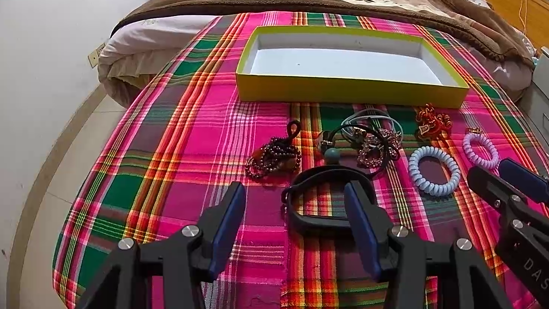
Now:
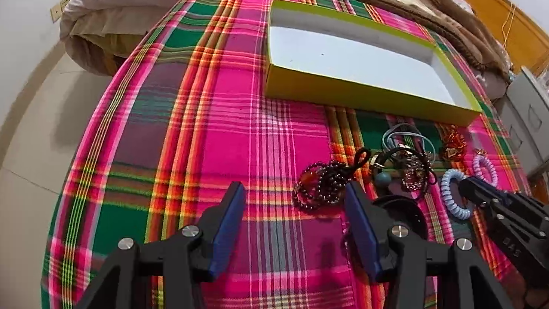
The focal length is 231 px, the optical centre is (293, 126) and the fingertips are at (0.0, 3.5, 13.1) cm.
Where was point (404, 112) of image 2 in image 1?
[377, 100]
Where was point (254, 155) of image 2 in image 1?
[223, 140]
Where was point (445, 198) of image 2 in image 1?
[412, 173]
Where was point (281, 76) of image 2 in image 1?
[247, 82]
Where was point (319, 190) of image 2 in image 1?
[263, 161]
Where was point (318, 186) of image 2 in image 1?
[262, 158]
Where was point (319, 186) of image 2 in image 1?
[263, 158]
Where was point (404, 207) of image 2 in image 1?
[347, 178]
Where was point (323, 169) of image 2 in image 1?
[268, 145]
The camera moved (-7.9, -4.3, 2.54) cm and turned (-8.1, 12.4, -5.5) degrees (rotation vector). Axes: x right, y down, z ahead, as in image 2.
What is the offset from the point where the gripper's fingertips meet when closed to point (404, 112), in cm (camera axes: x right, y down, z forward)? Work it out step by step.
Same point in image 1: (377, 100)
Lens distortion: too large to triangulate
Depth by eye: about 22.0 cm
Right of the camera: about 11.6 cm
Down from the camera: about -1.6 cm
From the fingertips = (right, down, depth) - fingertips = (11.6, -1.6, 22.0) - (0.0, 3.5, 13.1) = (11.6, -5.1, 8.9) cm
Between the fingers? no
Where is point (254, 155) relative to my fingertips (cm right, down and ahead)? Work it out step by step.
Same point in image 1: (223, 140)
Lens distortion: small
Corrected for the turn = (223, 140) rotated by (8.1, -12.4, 5.5) degrees = (164, 97)
Disparity in x = 164 - 254 = -90 px
Pixels from centre = 164 - 293 = -129 px
Depth = (focal length * move right - pixels from centre * move ahead) / disparity = (231 * (-7.9) - (-129) * 2.54) / (-90) = (-1824.9 - (-327.66)) / (-90) = -1497.24 / (-90) = 16.6 cm
Right of the camera = (x - centre x) * depth / focal length = (254 - 293) * 16.6 / 231 = -2.8 cm
Down from the camera = (y - centre y) * depth / focal length = (155 - 126) * 16.6 / 231 = 2.1 cm
From the fingertips = (right, down, depth) - fingertips = (-2.8, 2.1, 16.6) - (0.0, 3.5, 13.1) = (-2.8, -1.4, 3.5) cm
Between the fingers? no
